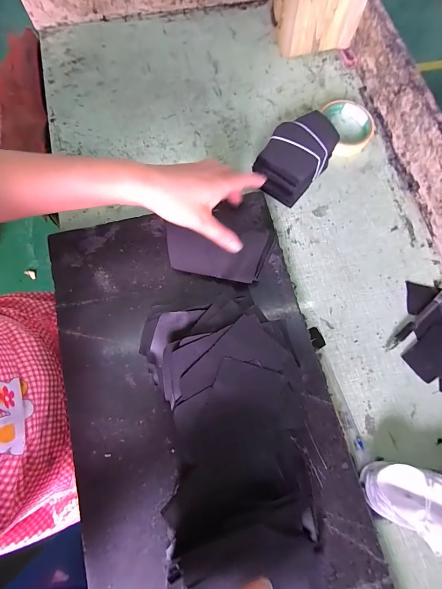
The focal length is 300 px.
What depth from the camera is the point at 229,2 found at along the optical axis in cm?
55.0

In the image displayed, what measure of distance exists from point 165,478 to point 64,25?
2.424 ft

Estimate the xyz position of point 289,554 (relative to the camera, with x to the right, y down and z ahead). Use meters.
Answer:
(0.064, 0.248, 0.293)

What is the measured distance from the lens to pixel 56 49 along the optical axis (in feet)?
1.625

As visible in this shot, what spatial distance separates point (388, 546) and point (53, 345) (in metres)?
0.466

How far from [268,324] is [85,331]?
0.218m

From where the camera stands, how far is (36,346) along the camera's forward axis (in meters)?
0.368

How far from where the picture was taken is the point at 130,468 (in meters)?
0.325

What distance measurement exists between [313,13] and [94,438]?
673 mm

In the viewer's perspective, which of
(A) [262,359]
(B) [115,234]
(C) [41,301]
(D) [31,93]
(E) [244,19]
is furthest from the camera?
(E) [244,19]

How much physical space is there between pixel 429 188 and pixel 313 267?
206 mm

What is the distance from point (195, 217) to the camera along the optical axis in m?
0.302

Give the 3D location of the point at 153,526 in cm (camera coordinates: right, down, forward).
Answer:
(-7.2, 24.3, 31.5)

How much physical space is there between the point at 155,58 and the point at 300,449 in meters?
0.637

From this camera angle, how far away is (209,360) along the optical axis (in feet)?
1.051

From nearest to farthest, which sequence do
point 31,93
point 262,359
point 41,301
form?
point 262,359, point 41,301, point 31,93

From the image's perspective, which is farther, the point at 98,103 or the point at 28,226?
the point at 28,226

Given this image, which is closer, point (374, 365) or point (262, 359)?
point (262, 359)

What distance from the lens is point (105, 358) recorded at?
351mm

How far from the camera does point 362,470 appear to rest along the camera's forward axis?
0.362 metres

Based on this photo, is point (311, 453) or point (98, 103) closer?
point (311, 453)

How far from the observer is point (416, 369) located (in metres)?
0.403

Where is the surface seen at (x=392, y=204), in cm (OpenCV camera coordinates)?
(26.2, -13.9, 46.7)
